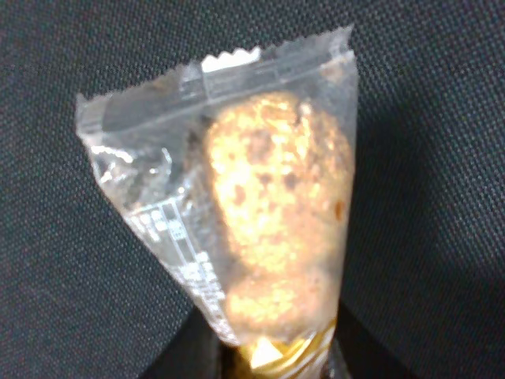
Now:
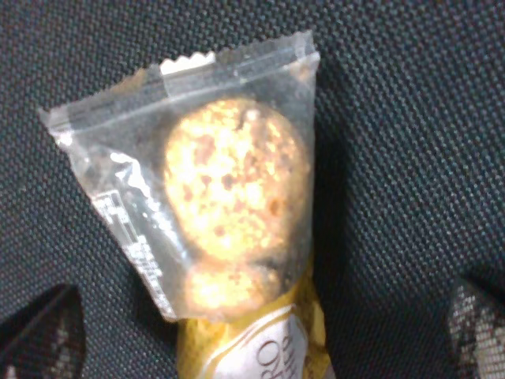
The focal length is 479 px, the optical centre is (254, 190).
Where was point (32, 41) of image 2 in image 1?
[104, 35]
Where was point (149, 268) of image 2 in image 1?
moved
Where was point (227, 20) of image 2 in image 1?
[255, 22]
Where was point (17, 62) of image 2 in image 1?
[91, 52]
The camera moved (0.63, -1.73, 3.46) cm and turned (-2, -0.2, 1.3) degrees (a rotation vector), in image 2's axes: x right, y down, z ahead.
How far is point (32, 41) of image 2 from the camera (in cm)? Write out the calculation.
In image 1: (104, 35)
Lens distortion: small
With the camera's turn undone = (104, 35) rotated by (2, 0.2, -1.3) degrees = (100, 20)
Shift in x = 100 - 32 = 68 px
Pixels from centre = 100 - 254 = -154 px
Depth = (focal length * move right - pixels from centre * move ahead) / shift = (479 * 0.63 - (-154) * 3.46) / 68 = (301.77 - (-532.84)) / 68 = 834.61 / 68 = 12.3 cm
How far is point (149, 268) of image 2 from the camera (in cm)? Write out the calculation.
In image 1: it moved, so can't triangulate
Estimated depth ~ 10.6 cm
